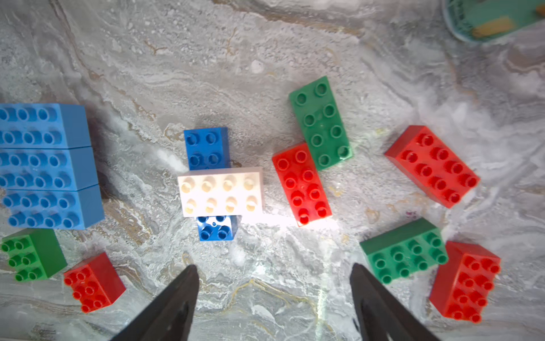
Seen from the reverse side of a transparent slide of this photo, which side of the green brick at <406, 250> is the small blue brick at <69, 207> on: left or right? right
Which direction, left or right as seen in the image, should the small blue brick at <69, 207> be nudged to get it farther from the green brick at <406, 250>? left
